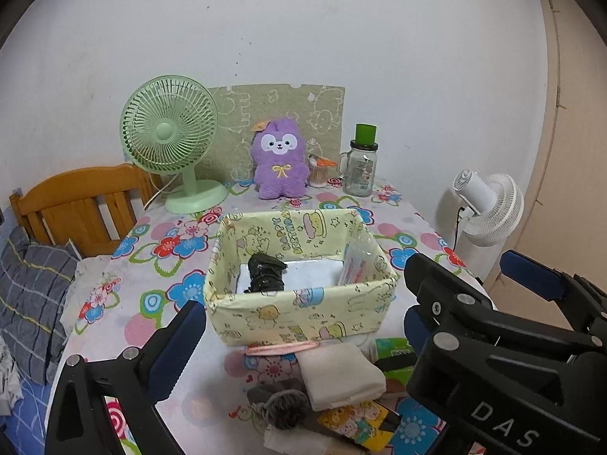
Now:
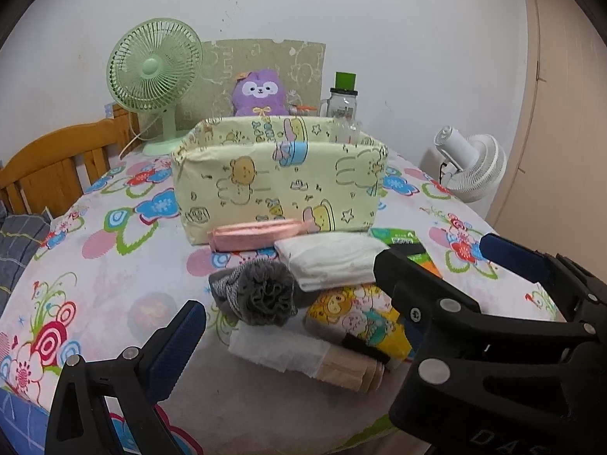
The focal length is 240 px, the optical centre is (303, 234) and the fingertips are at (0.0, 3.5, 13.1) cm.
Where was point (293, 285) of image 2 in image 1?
[308, 411]
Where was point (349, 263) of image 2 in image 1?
[349, 394]
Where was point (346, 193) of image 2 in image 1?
[357, 315]
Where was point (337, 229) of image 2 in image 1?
[348, 335]
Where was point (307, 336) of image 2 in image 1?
[316, 434]
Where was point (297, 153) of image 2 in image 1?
[314, 298]
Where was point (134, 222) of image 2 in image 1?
[169, 311]
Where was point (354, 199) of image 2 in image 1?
[364, 317]
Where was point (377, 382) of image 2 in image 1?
out of view
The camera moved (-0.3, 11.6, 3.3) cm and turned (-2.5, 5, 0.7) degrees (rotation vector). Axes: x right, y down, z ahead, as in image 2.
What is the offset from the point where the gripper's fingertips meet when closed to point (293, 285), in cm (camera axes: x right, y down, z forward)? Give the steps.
Same point in image 1: (308, 411)
Lens distortion: too large to triangulate
Depth ≈ 14.4 cm
Right of the camera = (x − centre x) × depth ÷ focal length = (293 − 303) × 14.4 ÷ 240 = -0.6 cm
Down from the camera = (y − centre y) × depth ÷ focal length = (285 − 234) × 14.4 ÷ 240 = 3.1 cm
From the fingertips = (right, down, depth) − fingertips = (-0.6, 3.1, 14.4) − (0.0, 3.5, 13.1) = (-0.6, -0.4, 1.3) cm
Between the fingers? maybe
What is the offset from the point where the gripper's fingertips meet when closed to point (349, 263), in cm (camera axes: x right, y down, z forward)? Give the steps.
Same point in image 1: (349, 394)
Lens distortion: too large to triangulate
Depth ≈ 15.2 cm
Right of the camera = (x − centre x) × depth ÷ focal length = (349 − 303) × 15.2 ÷ 240 = 2.9 cm
Down from the camera = (y − centre y) × depth ÷ focal length = (263 − 234) × 15.2 ÷ 240 = 1.8 cm
From the fingertips = (right, down, depth) − fingertips = (2.9, 1.8, 15.2) − (0.0, 3.5, 13.1) = (2.9, -1.7, 2.1) cm
Between the fingers? no
